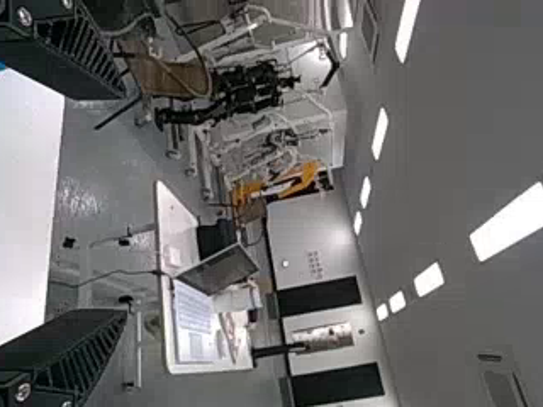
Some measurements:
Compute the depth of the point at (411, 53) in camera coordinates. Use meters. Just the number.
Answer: 4.07
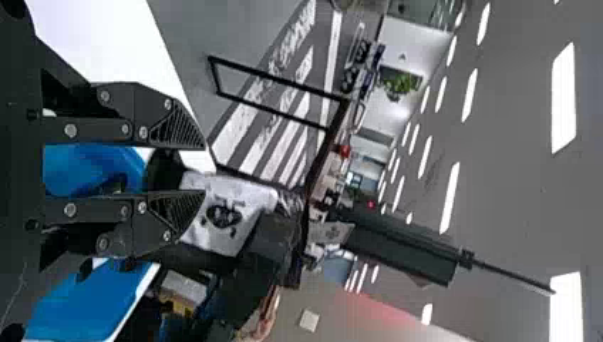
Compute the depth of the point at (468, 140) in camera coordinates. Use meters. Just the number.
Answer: 5.20
